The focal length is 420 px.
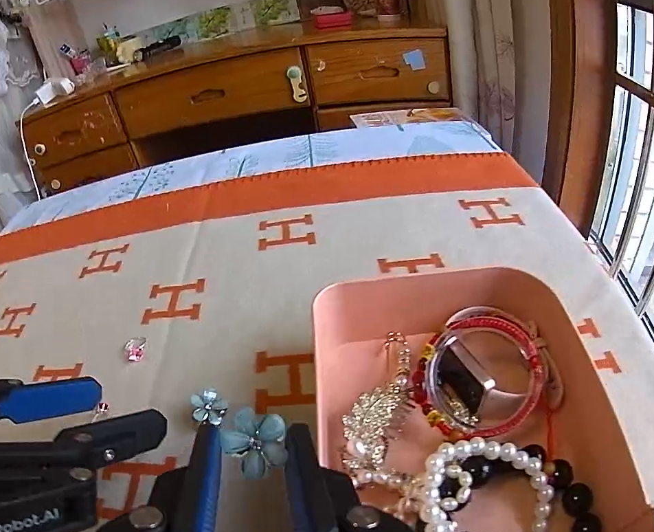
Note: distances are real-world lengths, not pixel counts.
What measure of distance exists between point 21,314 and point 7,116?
1127 millimetres

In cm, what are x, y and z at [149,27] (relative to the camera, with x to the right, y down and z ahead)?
(-59.1, -90.2, 126.2)

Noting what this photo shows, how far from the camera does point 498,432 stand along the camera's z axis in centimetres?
16.8

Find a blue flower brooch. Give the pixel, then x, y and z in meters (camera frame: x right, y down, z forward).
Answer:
(253,449), at (-0.020, 0.052, 0.110)

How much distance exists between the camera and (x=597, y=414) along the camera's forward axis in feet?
0.491

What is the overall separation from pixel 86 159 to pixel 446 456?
119.8 cm

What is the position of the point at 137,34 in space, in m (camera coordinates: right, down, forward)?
(-0.639, -0.884, 1.269)

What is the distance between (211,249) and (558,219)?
0.983ft

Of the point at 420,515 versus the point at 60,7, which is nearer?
the point at 420,515

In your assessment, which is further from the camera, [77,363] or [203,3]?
[203,3]

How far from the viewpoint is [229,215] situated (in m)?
0.380

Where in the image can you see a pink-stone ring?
[134,346]

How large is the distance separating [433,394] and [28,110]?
1.315 m

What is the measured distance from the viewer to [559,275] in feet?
0.892

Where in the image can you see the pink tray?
[620, 443]

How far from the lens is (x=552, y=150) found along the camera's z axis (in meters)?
0.779

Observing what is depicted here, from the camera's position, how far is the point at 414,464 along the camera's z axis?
0.568 feet

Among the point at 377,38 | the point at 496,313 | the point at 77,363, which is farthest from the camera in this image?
the point at 377,38

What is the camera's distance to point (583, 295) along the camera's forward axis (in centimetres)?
25.5

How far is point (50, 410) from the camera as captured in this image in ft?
0.540
